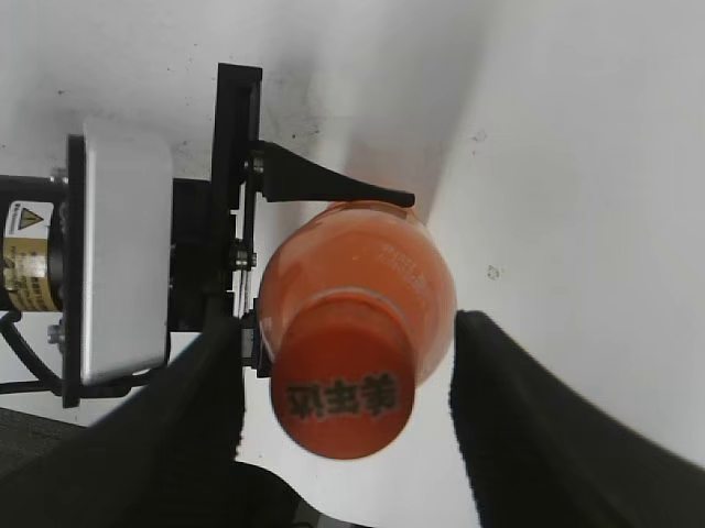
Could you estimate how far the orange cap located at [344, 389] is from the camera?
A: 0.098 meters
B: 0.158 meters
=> A
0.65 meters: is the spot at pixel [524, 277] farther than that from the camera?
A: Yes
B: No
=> B
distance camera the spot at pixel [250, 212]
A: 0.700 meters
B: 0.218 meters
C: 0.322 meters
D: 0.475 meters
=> B
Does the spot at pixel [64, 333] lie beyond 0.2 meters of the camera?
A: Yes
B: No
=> B
